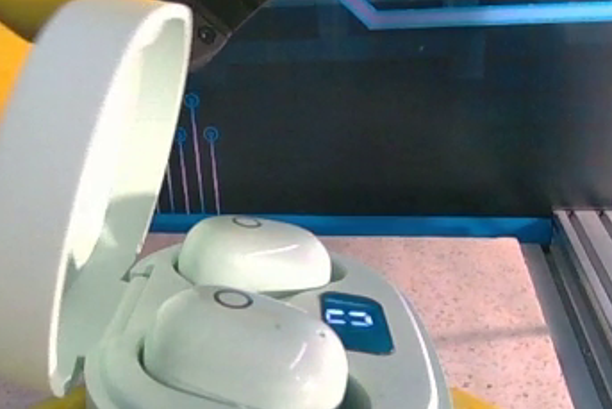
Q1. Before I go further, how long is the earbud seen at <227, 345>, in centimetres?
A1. 2.0

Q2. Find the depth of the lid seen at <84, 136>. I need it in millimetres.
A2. 57

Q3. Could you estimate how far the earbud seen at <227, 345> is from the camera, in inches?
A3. 2.7

